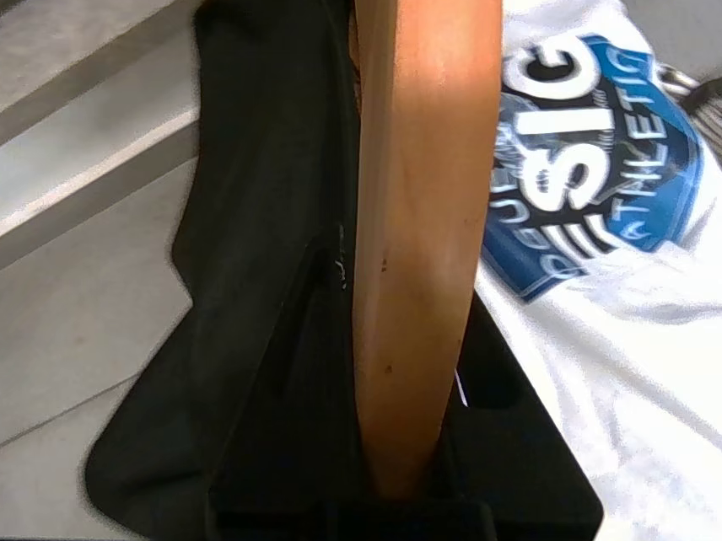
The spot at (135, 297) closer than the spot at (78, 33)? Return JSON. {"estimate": false}
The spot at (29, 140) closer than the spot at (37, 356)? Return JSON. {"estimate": true}
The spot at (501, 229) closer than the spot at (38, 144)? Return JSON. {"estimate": true}
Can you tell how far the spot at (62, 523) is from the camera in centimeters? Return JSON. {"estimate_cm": 75.0}
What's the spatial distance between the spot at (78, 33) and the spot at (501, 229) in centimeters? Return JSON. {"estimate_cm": 46.7}
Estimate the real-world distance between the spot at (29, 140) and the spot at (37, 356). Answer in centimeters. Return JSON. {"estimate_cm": 34.5}
